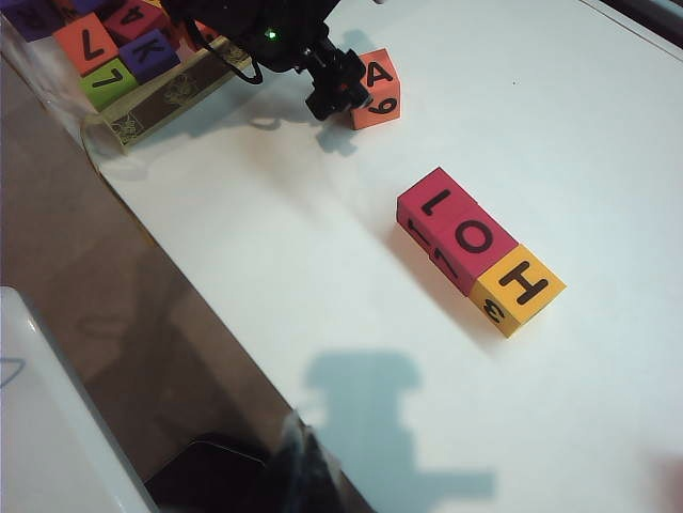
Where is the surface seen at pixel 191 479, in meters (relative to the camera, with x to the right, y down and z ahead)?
(-0.316, 0.454, 0.987)

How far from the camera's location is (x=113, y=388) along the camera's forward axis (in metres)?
1.208

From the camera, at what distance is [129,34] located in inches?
20.77

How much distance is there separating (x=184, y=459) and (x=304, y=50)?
2.988 feet

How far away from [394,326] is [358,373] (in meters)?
0.053

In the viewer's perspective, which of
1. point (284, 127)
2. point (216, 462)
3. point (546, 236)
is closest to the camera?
point (546, 236)

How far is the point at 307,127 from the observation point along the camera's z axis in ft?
1.748

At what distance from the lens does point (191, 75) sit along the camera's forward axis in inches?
20.88

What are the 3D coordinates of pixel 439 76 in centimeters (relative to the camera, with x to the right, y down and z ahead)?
(10.3, -20.0, 54.5)

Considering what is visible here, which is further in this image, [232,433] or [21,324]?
[232,433]

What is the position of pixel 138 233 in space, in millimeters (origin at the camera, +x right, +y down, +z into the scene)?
(-590, -60, 1373)

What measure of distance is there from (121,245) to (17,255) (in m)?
0.303

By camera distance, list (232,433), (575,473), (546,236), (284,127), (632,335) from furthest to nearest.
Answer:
(232,433) → (284,127) → (546,236) → (632,335) → (575,473)

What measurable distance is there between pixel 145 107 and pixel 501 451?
1.562 feet

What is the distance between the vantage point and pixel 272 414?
1141 millimetres

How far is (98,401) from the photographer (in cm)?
120.0

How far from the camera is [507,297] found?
0.372 m

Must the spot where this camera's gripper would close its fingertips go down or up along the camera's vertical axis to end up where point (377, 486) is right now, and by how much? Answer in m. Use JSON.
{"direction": "down", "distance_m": 0.148}

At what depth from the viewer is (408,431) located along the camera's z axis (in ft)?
1.322

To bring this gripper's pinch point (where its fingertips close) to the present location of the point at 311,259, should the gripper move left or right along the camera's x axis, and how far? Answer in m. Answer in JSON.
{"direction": "left", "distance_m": 0.027}

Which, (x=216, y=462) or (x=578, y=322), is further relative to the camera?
(x=216, y=462)

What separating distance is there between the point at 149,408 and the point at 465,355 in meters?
0.996

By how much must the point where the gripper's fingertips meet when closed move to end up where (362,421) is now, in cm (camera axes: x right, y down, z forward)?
(2.1, 10.3, 31.3)

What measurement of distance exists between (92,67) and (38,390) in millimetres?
318

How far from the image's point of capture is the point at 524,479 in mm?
382

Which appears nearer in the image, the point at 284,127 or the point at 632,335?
the point at 632,335

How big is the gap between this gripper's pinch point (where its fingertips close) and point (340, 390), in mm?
334
